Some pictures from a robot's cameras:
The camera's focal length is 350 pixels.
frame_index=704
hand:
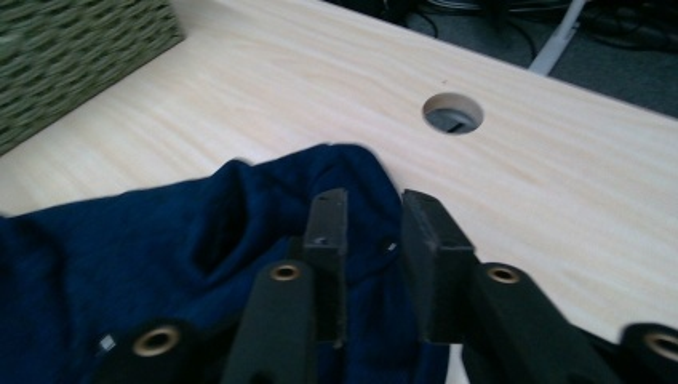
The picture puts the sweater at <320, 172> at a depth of 254 mm.
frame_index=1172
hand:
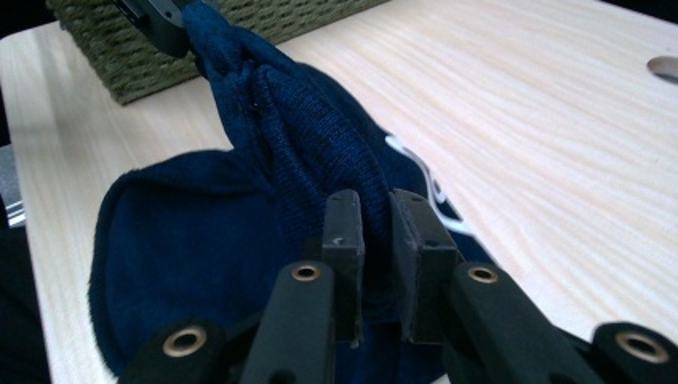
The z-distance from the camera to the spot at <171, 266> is 207 mm.
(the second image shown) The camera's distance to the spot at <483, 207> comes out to 233 mm.
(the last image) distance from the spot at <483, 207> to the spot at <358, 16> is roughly 296 mm
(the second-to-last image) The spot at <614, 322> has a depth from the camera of 192 mm.
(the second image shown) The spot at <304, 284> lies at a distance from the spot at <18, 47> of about 570 mm.
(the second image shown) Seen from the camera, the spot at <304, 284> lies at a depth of 65 mm.
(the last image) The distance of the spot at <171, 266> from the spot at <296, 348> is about 184 mm.
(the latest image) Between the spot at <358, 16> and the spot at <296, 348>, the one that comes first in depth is the spot at <296, 348>.
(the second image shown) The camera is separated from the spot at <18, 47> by 430 mm.
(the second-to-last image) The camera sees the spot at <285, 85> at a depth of 323 mm.
